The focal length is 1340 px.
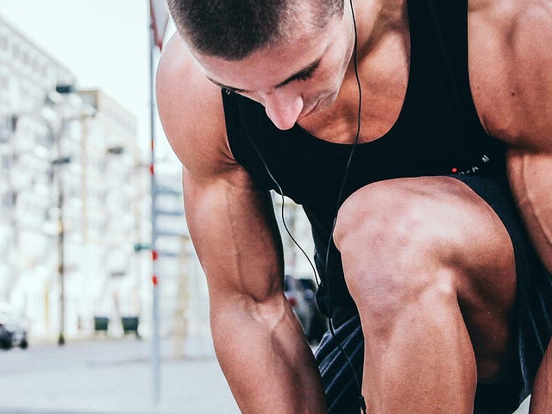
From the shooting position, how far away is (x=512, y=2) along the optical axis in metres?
1.26

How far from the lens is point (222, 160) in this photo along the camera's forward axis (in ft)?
4.82

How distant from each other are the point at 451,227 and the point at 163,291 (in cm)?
1867

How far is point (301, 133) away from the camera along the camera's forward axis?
132cm

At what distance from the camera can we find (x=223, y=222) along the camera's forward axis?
1.50 m

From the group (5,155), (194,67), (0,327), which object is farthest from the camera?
(5,155)

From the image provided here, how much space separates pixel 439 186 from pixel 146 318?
70998 millimetres

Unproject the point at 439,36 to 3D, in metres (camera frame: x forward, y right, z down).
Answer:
(1.26, 0.15, -0.16)

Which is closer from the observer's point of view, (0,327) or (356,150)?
(356,150)

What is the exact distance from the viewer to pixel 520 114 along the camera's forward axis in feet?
4.25

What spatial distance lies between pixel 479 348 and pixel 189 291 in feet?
56.9

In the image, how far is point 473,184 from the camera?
4.37ft

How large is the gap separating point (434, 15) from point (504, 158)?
0.19 m

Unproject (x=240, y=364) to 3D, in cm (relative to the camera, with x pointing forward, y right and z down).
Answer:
(149, -4, 17)

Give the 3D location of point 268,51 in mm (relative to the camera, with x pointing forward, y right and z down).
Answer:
(1130, -6, -130)

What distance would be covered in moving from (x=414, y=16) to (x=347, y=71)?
0.26ft

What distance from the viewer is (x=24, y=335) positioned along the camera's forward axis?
35151 millimetres

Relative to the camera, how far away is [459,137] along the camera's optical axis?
4.38 ft

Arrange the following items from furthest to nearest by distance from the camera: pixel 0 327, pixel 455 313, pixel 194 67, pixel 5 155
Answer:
1. pixel 5 155
2. pixel 0 327
3. pixel 194 67
4. pixel 455 313

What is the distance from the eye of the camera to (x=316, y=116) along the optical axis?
131 cm

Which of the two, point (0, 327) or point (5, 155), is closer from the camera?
point (0, 327)

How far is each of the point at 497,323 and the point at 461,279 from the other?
116 mm
